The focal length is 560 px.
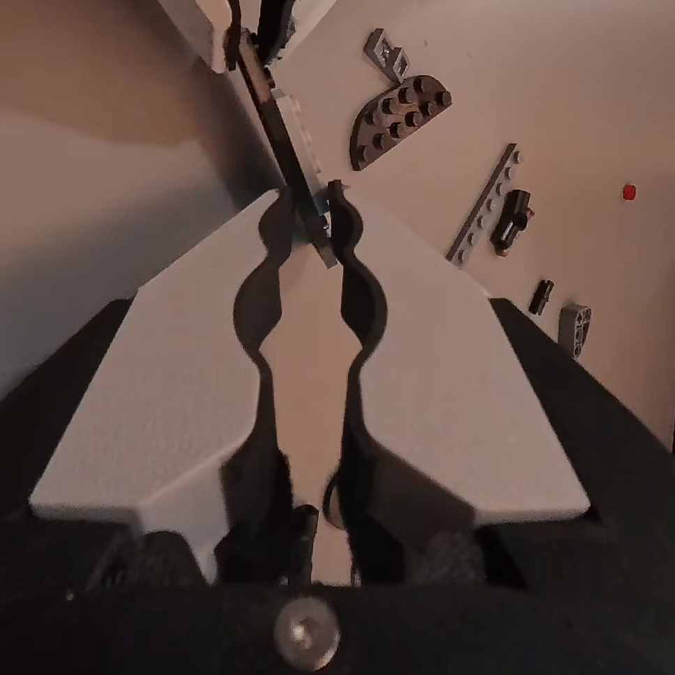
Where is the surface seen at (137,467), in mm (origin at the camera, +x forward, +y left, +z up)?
(70, 24, -15)

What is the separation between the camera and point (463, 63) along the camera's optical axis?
0.612 ft

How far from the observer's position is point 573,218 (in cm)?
26.2

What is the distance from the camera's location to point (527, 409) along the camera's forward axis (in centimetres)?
7.9

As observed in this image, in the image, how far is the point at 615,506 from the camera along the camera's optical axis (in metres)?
0.070

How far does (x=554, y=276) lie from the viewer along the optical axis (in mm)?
262

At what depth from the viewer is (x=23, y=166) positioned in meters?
0.108

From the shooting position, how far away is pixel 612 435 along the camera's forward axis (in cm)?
7.7

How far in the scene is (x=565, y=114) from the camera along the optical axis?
0.779ft

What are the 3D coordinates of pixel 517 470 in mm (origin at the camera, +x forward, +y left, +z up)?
(72, -22, -15)

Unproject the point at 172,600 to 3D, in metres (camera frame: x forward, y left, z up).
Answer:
(0.056, 0.015, -0.023)

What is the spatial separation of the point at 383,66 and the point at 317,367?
3.73 inches

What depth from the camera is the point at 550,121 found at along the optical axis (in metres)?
0.230
